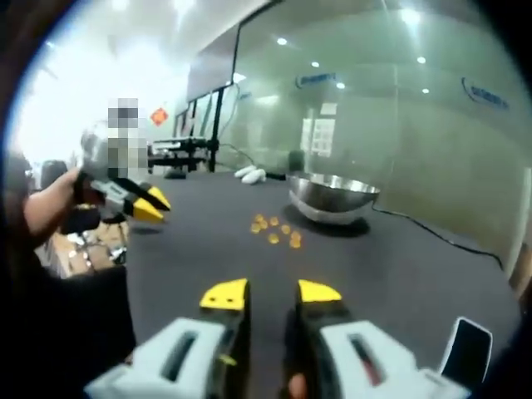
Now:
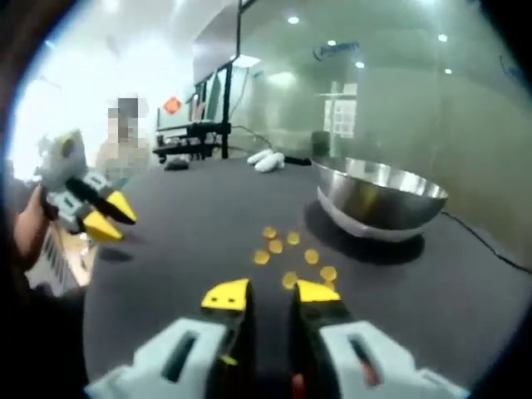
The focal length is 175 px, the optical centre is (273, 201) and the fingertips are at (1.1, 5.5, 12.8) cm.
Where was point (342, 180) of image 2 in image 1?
[306, 185]
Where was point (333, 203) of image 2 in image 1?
[300, 199]
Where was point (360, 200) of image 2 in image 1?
[318, 197]
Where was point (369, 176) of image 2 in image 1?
[327, 183]
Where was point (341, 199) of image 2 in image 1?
[305, 196]
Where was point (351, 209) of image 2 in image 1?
[311, 201]
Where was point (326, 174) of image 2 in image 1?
[295, 181]
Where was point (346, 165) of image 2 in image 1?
[310, 176]
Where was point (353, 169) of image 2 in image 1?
[316, 179]
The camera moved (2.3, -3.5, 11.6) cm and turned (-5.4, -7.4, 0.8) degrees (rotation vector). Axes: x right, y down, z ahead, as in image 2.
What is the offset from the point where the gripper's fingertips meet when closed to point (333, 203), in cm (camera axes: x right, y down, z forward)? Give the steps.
Same point in image 1: (300, 199)
Lens distortion: small
With the camera's turn undone = (300, 199) rotated by (5.4, 7.4, -0.8) degrees = (324, 182)
Shift in y = 182 - 203 = -21 px
Pixels from centre = 182 - 201 = -19 px
Depth = (focal length · move down - pixels from centre · move ahead) / shift = (175 · (-3.5) - (-19) · 11.6) / (-21) = (-612.5 - (-220.4)) / (-21) = -392.1 / (-21) = 18.7 cm
Right of the camera ≈ 6.7 cm
Down from the camera ≈ 0.2 cm
Offset = (right, down, depth) - fingertips = (6.7, 0.2, 18.7) - (1.1, 5.5, 12.8) = (5.6, -5.3, 5.9) cm
Would the fingertips close on that exact spot? no
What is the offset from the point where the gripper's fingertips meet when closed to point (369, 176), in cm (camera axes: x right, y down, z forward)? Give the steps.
Same point in image 1: (327, 183)
Lens distortion: too large to triangulate
Depth by eye ≈ 27.4 cm
Right of the camera ≈ 16.9 cm
Down from the camera ≈ -4.4 cm
Offset = (right, down, depth) - fingertips = (16.9, -4.4, 27.4) - (1.1, 5.5, 12.8) = (15.8, -9.9, 14.6) cm
Would the fingertips close on that exact spot? no
